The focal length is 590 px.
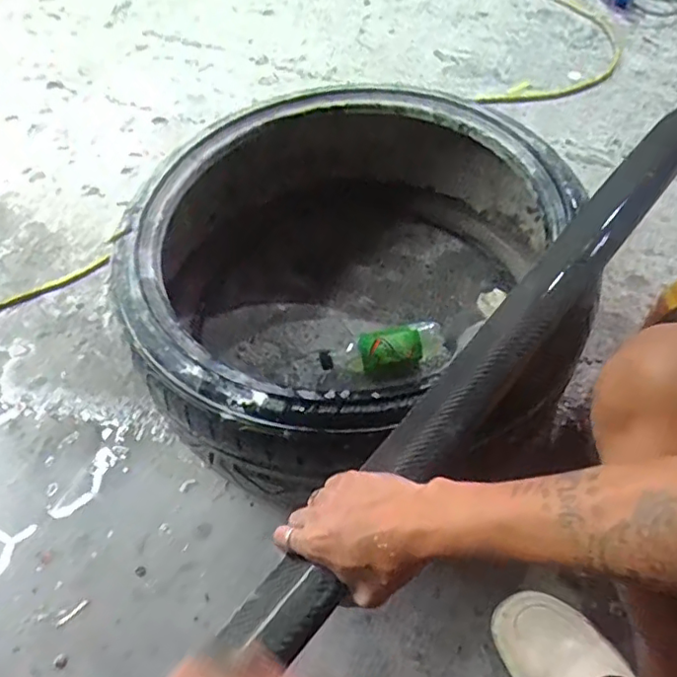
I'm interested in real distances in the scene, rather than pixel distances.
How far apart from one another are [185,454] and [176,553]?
0.141 m

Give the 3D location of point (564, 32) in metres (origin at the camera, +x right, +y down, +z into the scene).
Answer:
(0.609, -0.824, 1.576)

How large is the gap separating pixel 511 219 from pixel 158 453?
680 mm

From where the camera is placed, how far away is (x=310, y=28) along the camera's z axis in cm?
168.0

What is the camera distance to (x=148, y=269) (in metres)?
0.750

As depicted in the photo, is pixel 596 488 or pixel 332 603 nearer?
pixel 596 488

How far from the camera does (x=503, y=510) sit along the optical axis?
39.0cm

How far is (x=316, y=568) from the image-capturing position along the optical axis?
46.2cm

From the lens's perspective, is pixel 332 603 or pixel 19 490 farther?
pixel 19 490

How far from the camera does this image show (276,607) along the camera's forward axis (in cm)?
45.1

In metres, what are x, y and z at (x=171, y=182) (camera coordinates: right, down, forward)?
(-0.238, -0.223, 0.835)

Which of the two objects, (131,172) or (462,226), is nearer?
(462,226)

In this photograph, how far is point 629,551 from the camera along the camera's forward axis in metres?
0.335

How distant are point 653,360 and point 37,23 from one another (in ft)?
6.782

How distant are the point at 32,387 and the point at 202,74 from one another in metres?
0.959

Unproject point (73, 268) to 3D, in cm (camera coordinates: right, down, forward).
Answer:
(-51.7, -13.6, 114.4)

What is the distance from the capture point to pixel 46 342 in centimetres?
101.6

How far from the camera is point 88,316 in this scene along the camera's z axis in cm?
103.7

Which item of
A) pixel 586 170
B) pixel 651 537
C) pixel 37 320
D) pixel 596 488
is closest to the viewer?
pixel 651 537

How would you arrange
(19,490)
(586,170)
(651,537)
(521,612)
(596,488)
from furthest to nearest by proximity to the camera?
(586,170) > (19,490) > (521,612) > (596,488) > (651,537)

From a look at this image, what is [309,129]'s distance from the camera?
1.034 metres

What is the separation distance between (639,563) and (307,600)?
0.240m

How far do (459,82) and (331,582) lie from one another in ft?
4.283
